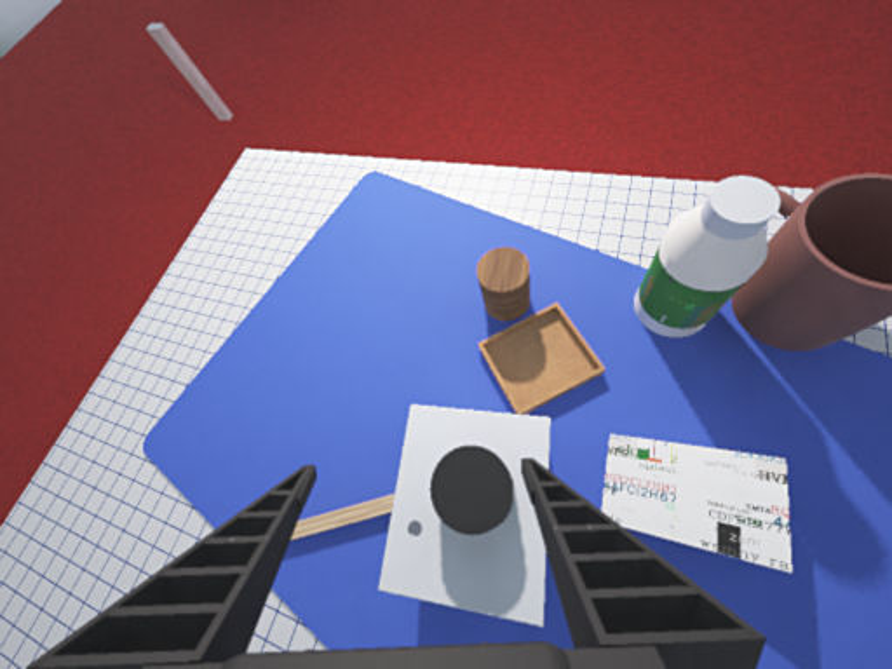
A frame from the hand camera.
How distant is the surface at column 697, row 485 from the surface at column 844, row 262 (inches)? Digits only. 7.2
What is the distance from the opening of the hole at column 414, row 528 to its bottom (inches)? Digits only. 0.2
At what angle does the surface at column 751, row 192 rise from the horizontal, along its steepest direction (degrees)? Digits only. 0
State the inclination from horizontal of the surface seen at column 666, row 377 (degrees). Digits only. 0
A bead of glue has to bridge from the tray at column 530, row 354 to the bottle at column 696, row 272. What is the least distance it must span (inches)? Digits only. 1.8
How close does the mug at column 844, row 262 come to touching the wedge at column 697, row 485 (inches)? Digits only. 3.2
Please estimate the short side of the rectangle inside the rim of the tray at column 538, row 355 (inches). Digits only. 2.3
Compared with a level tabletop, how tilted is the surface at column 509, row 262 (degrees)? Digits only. 0
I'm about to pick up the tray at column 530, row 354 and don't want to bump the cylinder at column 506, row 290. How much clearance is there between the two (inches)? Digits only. 0.3
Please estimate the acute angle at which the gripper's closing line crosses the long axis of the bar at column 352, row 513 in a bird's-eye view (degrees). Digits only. 12
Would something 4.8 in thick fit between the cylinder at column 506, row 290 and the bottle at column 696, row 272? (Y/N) N.
